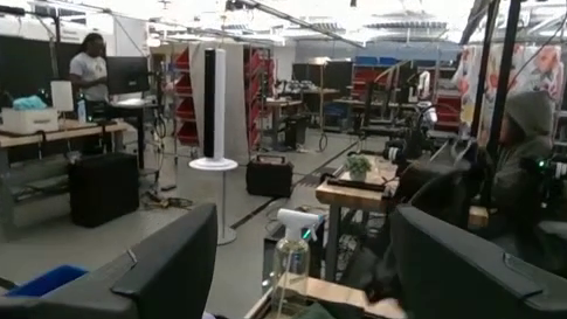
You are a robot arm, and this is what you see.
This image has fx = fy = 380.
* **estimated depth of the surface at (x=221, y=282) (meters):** 2.5
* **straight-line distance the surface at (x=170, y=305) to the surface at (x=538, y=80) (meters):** 4.9
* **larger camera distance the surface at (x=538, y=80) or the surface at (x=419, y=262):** surface at (x=538, y=80)
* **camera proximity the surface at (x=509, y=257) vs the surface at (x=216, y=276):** surface at (x=509, y=257)
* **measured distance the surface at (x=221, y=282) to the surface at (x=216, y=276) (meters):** 0.1
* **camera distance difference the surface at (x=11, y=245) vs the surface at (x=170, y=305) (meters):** 2.8
